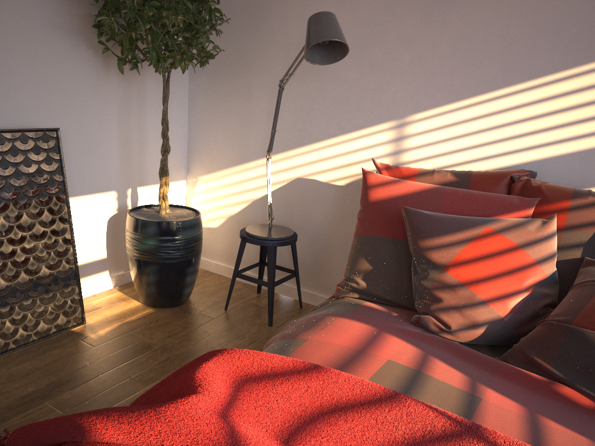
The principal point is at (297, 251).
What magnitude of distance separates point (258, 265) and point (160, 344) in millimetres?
827

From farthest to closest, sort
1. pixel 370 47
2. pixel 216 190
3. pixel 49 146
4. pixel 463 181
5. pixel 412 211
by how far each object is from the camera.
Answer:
pixel 216 190 → pixel 370 47 → pixel 49 146 → pixel 463 181 → pixel 412 211

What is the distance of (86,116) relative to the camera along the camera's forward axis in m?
2.81

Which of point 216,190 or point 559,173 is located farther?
point 216,190

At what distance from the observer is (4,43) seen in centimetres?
237

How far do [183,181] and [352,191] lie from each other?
1.28 metres

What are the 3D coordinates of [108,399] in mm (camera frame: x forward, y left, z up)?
(2144, 788, -619)

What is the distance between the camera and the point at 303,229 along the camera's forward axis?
3169mm

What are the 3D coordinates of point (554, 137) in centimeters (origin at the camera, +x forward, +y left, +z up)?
(233, -116, 52)

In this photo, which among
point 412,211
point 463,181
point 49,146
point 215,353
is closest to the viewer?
point 215,353

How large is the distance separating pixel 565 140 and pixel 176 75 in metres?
2.29

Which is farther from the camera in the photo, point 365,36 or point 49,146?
point 365,36

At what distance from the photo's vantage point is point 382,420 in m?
1.16

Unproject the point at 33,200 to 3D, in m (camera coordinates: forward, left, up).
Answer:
(2.45, 1.26, 0.24)

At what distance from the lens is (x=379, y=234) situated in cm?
214

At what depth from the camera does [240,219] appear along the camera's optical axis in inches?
134

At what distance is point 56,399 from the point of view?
2.12 metres

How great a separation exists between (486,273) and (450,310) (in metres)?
0.19

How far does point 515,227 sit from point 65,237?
2115mm

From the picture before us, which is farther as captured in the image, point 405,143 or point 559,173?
point 405,143

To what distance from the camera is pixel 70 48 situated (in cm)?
264

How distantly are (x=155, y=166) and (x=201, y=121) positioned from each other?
432 millimetres

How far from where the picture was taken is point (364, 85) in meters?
2.75
